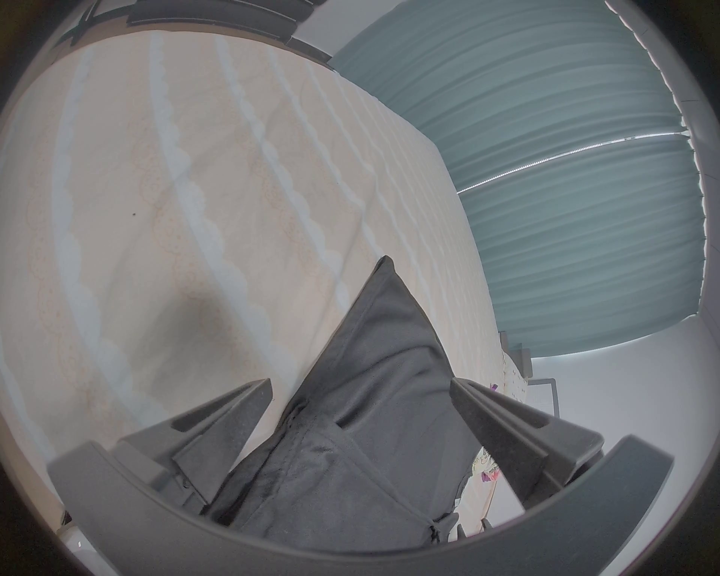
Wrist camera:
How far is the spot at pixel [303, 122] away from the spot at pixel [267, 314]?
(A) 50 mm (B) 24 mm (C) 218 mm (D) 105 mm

C

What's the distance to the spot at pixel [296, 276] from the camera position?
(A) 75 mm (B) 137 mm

B

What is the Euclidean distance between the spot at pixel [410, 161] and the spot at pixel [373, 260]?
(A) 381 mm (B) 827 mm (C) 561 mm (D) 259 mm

A

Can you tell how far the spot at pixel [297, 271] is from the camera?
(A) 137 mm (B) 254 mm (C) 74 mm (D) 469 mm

A

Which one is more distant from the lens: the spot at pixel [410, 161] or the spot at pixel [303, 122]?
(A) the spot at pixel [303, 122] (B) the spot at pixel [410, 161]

B

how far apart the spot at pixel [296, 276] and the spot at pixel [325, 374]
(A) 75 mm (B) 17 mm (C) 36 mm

A

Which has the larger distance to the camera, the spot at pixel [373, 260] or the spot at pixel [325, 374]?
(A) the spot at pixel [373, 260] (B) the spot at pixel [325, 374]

A

